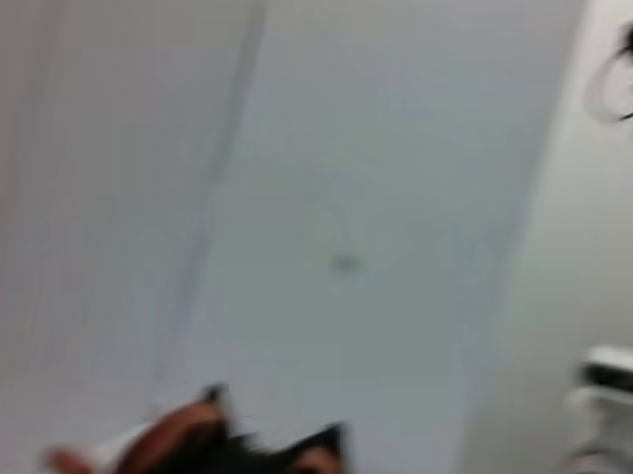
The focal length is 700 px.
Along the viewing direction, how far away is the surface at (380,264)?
88.7 centimetres

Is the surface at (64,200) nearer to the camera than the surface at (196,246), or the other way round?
the surface at (64,200)

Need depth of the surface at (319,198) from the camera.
89.9 centimetres

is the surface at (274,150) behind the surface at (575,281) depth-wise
no

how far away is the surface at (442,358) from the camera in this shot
88.0 centimetres

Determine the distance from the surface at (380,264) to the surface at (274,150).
19.8 centimetres

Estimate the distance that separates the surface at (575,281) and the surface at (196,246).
108.2 centimetres

